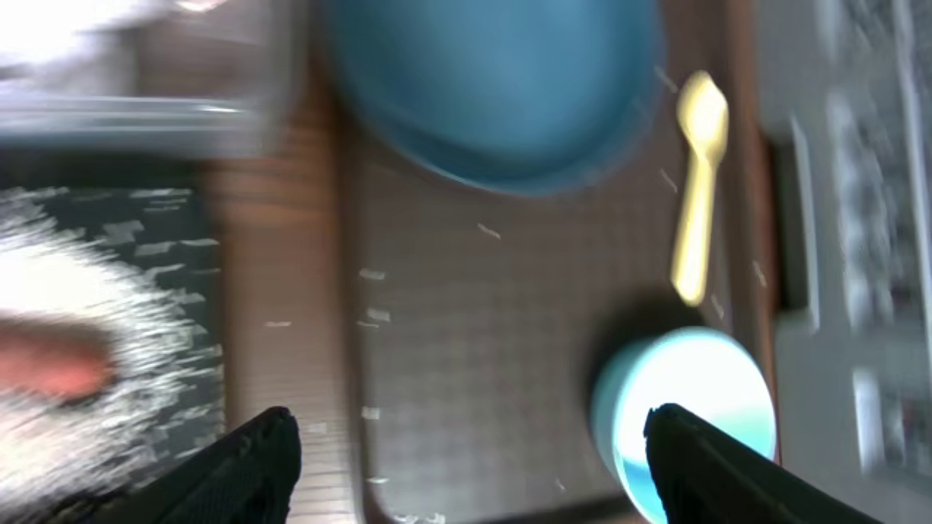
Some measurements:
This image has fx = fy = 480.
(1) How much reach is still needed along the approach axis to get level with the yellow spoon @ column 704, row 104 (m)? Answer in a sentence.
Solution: The remaining forward travel before the fingers are even with the yellow spoon @ column 704, row 104 is 0.303 m.
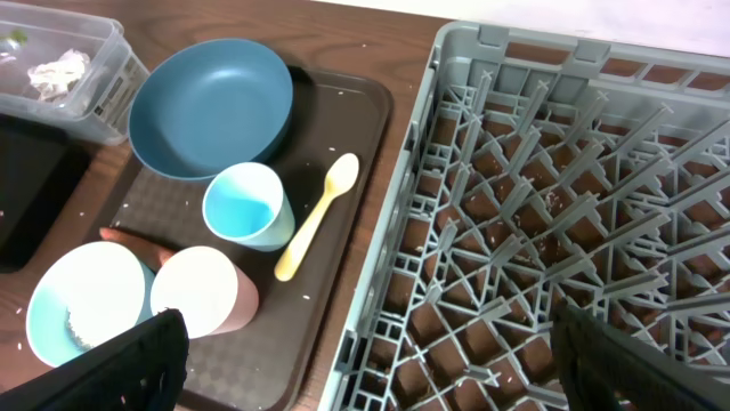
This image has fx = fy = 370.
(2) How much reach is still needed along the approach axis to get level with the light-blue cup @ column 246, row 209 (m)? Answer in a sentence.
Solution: The remaining forward travel before the fingers are even with the light-blue cup @ column 246, row 209 is 0.273 m.
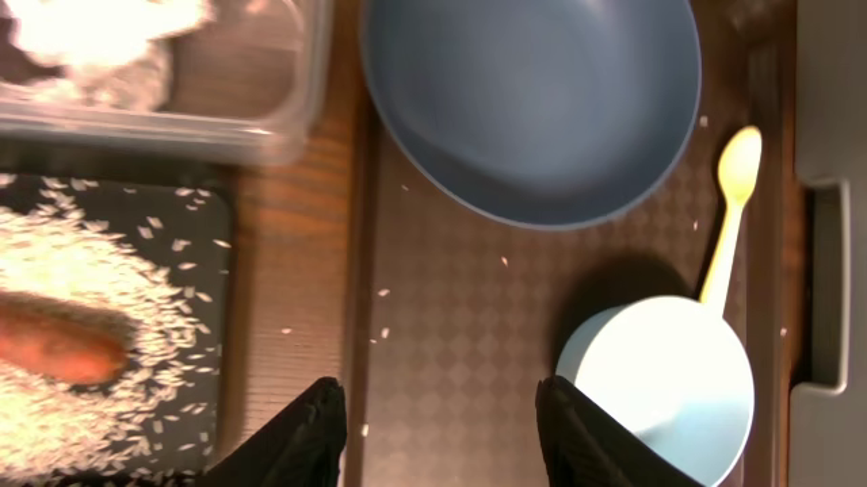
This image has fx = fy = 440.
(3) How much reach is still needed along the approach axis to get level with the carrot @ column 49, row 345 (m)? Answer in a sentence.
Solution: The remaining forward travel before the fingers are even with the carrot @ column 49, row 345 is 0.090 m.
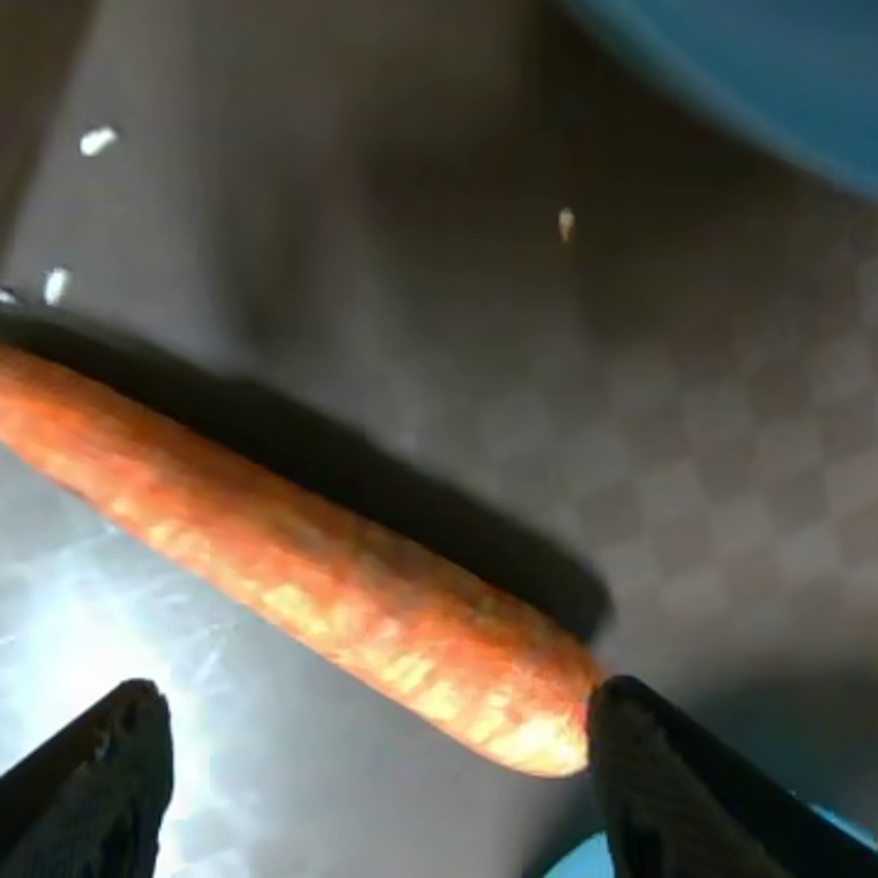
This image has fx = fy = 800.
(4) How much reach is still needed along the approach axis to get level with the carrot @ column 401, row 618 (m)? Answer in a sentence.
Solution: The remaining forward travel before the fingers are even with the carrot @ column 401, row 618 is 0.035 m.
